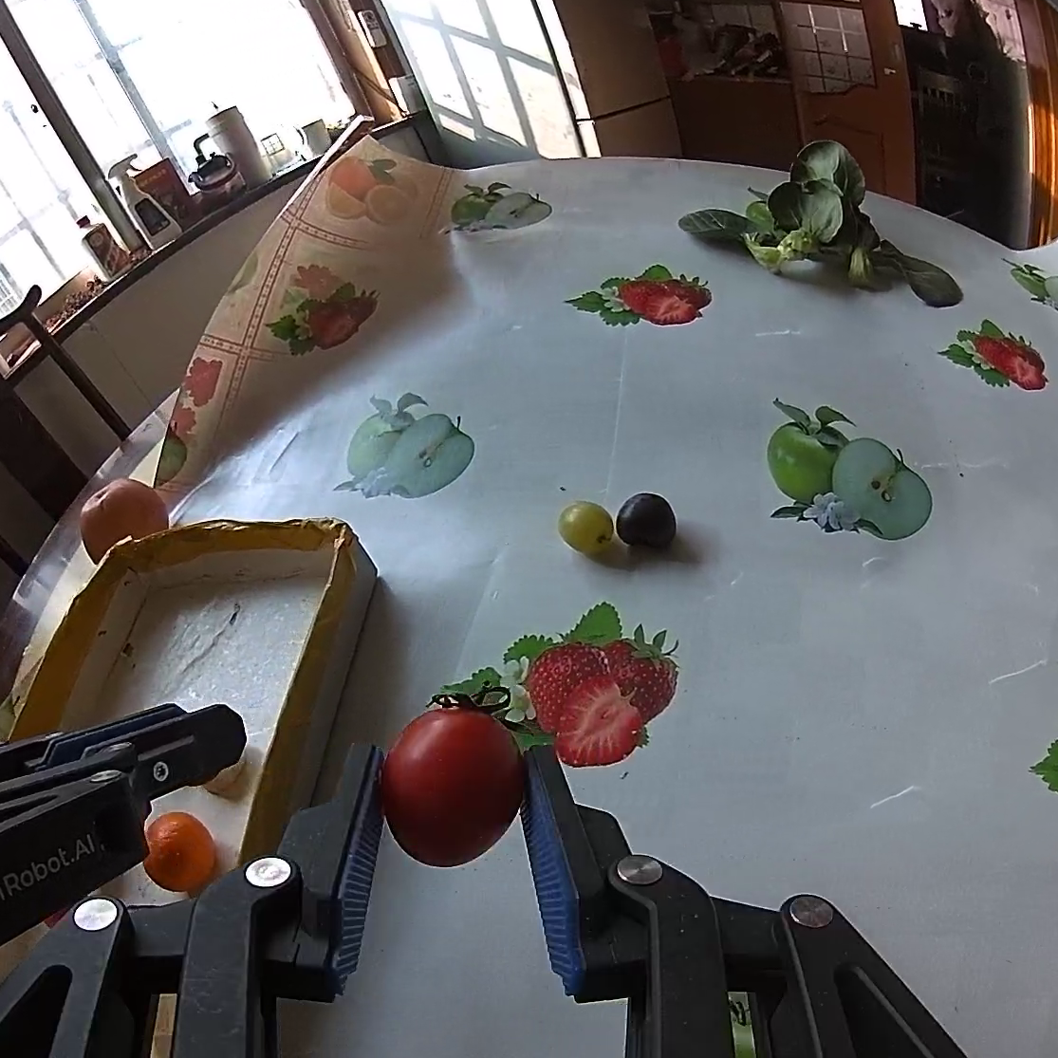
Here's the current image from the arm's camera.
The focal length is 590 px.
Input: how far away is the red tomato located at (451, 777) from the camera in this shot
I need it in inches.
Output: roughly 4.3 inches
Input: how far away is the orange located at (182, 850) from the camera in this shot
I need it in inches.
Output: roughly 8.4 inches
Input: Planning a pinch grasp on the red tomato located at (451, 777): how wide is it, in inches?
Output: roughly 1.1 inches
